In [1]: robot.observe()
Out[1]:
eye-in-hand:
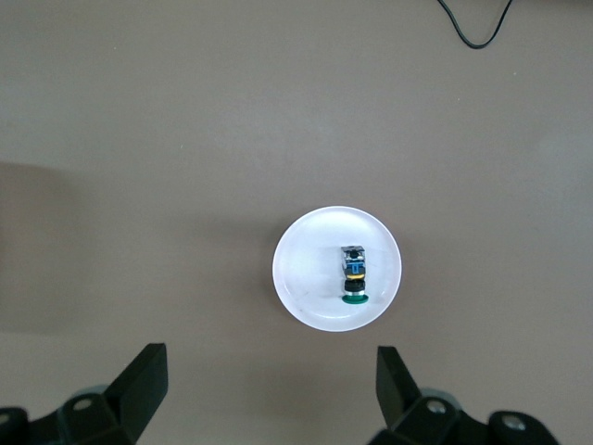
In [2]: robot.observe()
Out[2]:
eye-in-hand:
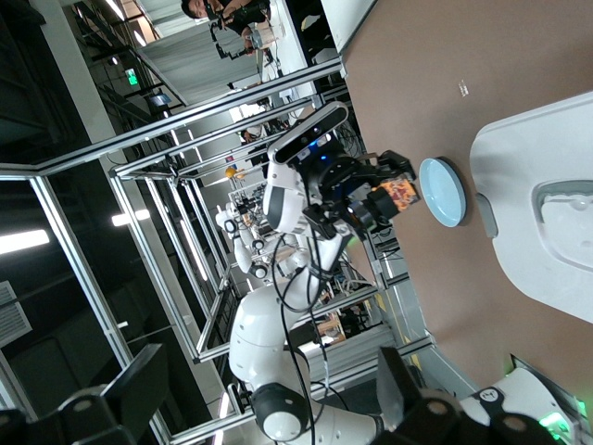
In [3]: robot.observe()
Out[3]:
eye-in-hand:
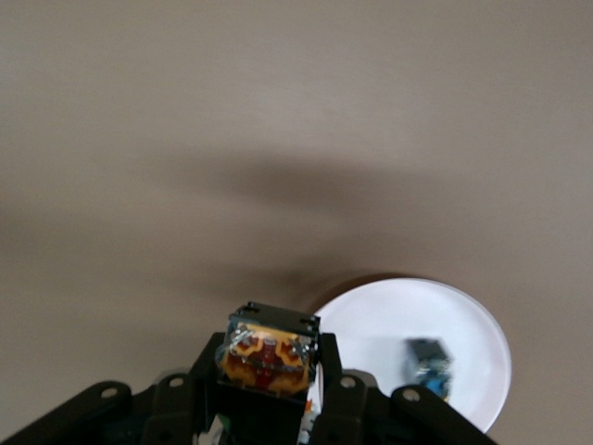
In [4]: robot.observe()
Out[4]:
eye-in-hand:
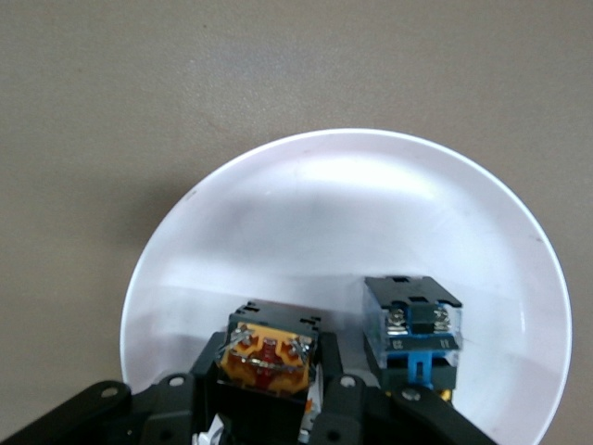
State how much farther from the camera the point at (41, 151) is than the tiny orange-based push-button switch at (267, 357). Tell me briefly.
2cm behind.
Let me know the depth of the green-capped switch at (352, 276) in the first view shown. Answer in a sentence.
It's roughly 50cm from the lens.
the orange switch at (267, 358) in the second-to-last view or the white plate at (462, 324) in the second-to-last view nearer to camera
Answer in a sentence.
I'd say the orange switch.
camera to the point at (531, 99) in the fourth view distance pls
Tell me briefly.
Estimated at 15cm.
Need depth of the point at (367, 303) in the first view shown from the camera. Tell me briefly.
Approximately 53cm.
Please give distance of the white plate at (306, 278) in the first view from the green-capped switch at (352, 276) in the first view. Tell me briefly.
Approximately 7cm.
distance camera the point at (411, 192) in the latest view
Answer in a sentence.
The point at (411, 192) in the latest view sits about 15cm away.
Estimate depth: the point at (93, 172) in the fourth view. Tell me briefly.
Maybe 15cm.
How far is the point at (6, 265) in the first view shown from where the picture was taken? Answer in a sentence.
The camera is 54cm from the point at (6, 265) in the first view shown.
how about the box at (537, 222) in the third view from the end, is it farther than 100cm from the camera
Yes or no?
no
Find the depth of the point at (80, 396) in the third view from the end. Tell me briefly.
Somewhere near 11cm.
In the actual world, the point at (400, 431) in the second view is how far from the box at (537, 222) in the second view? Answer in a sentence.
My estimate is 40cm.
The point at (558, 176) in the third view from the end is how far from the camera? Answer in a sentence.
That's 35cm.
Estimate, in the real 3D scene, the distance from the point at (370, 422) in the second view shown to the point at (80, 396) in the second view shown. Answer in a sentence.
It comes to 70cm.
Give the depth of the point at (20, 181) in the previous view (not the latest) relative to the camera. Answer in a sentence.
The depth is 29cm.
